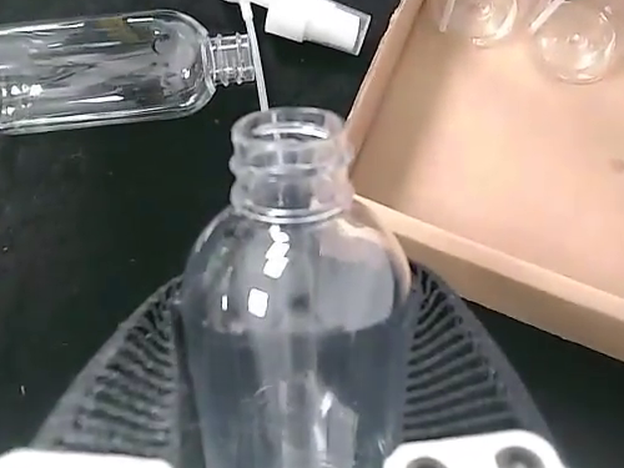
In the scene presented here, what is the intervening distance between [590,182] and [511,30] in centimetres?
7.3

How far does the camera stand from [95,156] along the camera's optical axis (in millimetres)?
233

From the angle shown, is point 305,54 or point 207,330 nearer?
point 207,330

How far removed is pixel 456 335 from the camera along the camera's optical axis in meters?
0.10

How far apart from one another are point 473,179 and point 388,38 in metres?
0.07

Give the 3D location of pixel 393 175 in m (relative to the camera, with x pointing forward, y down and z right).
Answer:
(0.227, -0.024, 0.033)

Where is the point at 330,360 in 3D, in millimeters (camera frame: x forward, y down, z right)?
(103, 23, 3)

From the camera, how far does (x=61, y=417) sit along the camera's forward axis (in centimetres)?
8.7

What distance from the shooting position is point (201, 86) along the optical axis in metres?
0.22

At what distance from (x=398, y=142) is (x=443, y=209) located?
33 mm

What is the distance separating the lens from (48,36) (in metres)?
0.20

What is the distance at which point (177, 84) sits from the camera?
209 mm

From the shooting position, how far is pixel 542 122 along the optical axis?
230mm

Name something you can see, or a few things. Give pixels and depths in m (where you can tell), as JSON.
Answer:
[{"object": "cardboard box", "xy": [527, 273], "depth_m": 0.160}, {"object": "uncapped bottle", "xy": [291, 273]}]

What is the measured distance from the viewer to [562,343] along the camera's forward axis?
0.694 ft

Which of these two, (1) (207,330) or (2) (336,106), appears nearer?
(1) (207,330)

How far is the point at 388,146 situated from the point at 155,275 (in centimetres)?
10.6

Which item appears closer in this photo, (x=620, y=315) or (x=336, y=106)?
(x=620, y=315)
